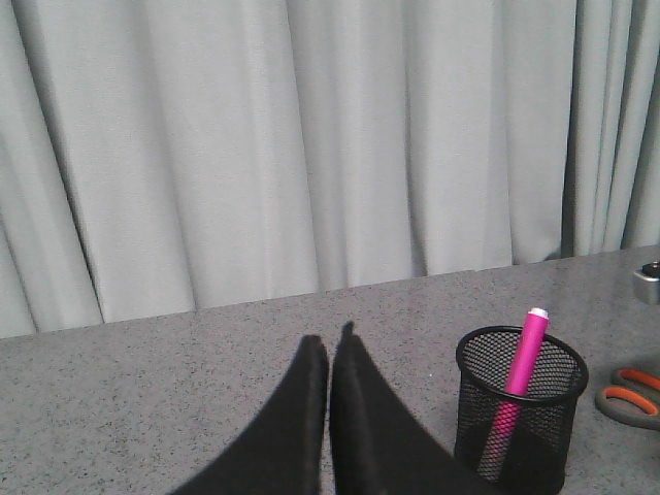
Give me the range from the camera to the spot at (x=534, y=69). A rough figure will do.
The picture puts the spot at (x=534, y=69) at a depth of 677 mm.
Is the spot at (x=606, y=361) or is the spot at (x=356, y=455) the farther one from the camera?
In terms of distance to the camera, between the spot at (x=606, y=361) and the spot at (x=356, y=455) the larger belongs to the spot at (x=606, y=361).
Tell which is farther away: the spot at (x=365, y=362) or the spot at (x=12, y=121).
Of the two, the spot at (x=365, y=362) and the spot at (x=12, y=121), the farther is the spot at (x=12, y=121).
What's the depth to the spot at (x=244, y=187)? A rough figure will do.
Judging by eye, the spot at (x=244, y=187) is 606 mm from the camera.
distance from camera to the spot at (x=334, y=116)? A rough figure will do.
From where the picture was taken, the spot at (x=334, y=116) is about 609 mm away.
